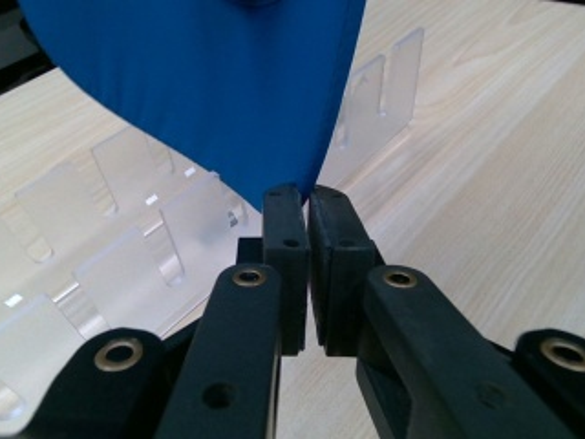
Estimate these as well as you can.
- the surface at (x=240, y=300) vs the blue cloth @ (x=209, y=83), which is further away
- the blue cloth @ (x=209, y=83)
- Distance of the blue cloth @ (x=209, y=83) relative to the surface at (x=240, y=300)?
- 10.8 centimeters
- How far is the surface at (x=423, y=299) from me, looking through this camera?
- 7.1 centimeters
